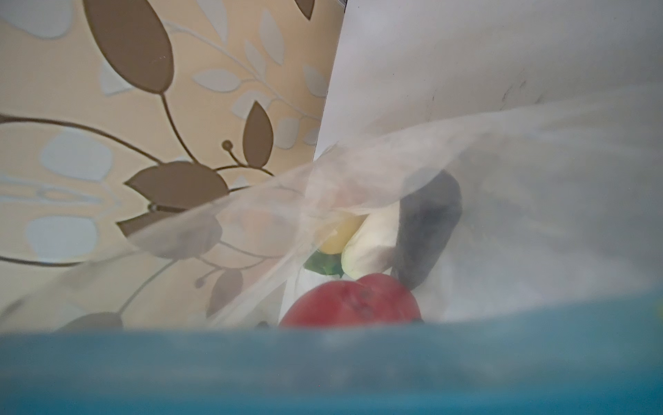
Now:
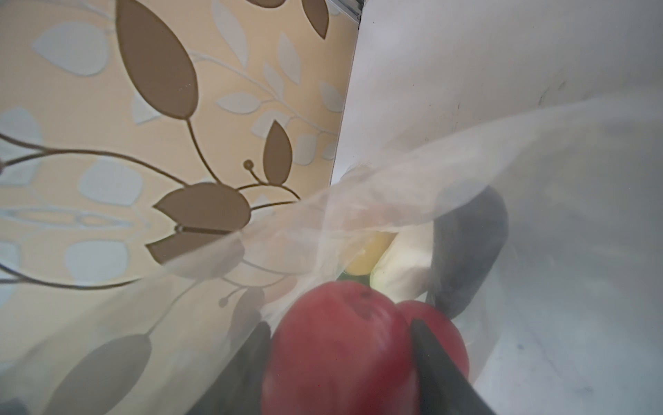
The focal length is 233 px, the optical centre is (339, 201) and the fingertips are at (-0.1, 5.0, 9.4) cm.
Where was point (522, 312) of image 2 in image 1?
[470, 285]
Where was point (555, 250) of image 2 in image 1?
[500, 231]
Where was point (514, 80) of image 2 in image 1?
[483, 76]
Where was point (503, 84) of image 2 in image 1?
[473, 79]
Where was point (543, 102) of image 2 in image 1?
[506, 98]
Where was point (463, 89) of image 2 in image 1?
[438, 82]
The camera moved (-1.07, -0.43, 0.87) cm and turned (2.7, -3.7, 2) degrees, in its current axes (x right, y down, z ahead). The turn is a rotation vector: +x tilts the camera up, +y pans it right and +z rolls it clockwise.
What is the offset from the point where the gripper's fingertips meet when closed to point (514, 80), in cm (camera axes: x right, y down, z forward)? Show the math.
Same point in image 1: (483, 76)
Lens distortion: small
Without the rotation = (483, 76) rotated by (-2.7, 3.7, -2) degrees = (496, 80)
Shift in x = 496 - 514 = -18 px
Pixels from centre = 496 - 339 = 157 px
Depth = (focal length * move right - pixels from centre * move ahead) / shift = (233 * (-1.07) - 157 * 0.87) / (-18) = (-249.31 - 136.59) / (-18) = -385.9 / (-18) = 21.4 cm
Right of the camera ≈ 16.0 cm
Down from the camera ≈ -10.4 cm
Offset = (right, down, depth) - fingertips = (16.0, -10.4, 21.4) - (-0.1, 5.0, 9.4) = (16.1, -15.4, 12.0) cm
If I closed now, would that point be between the fingertips? no
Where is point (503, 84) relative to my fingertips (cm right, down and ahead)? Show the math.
Same point in image 1: (473, 79)
Lens distortion: small
Without the rotation = (473, 79) rotated by (-2.7, 3.7, -2) degrees = (486, 83)
Shift in x = 486 - 503 = -17 px
Pixels from centre = 486 - 339 = 147 px
Depth = (focal length * move right - pixels from centre * move ahead) / shift = (233 * (-1.07) - 147 * 0.87) / (-17) = (-249.31 - 127.89) / (-17) = -377.2 / (-17) = 22.2 cm
Right of the camera ≈ 15.6 cm
Down from the camera ≈ -10.5 cm
Offset = (right, down, depth) - fingertips = (15.6, -10.5, 22.2) - (-0.1, 5.0, 9.4) = (15.7, -15.5, 12.8) cm
If I closed now, would that point be between the fingertips? no
